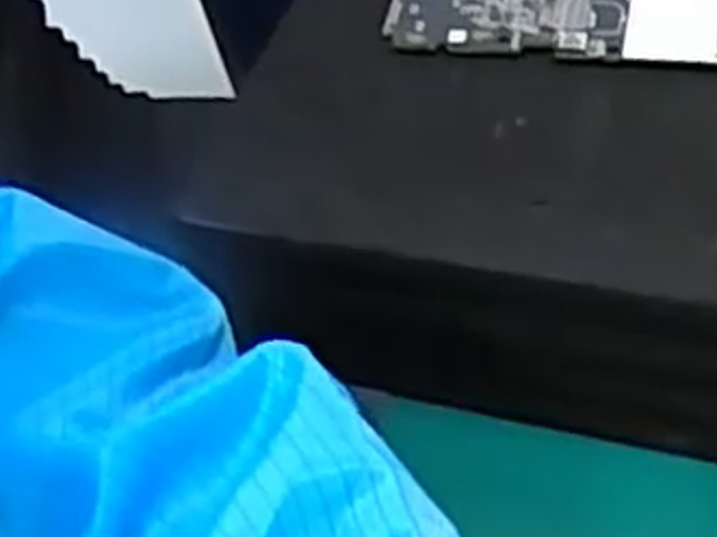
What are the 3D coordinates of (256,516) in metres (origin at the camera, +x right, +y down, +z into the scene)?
(-0.019, 0.049, 0.283)

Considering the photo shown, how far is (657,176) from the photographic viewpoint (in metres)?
0.38

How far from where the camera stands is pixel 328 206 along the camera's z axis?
391 millimetres

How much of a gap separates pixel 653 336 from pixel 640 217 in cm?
3.4

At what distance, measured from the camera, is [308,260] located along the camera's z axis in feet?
1.27

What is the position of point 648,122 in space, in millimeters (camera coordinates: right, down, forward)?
(86, -43, 393)

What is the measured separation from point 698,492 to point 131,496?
0.19 metres

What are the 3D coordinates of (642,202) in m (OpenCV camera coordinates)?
(0.080, -0.018, 0.372)

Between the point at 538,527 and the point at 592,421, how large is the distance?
0.156 ft

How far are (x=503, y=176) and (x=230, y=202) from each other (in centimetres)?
7.7

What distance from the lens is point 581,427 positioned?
1.341 ft

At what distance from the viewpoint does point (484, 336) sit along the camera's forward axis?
38.8 centimetres

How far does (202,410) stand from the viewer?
0.31m

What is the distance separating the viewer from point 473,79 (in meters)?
0.41

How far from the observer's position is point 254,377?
1.061 ft

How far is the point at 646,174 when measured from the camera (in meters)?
0.38

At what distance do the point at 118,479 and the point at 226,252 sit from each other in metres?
0.11

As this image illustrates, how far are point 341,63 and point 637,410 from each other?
0.464 ft
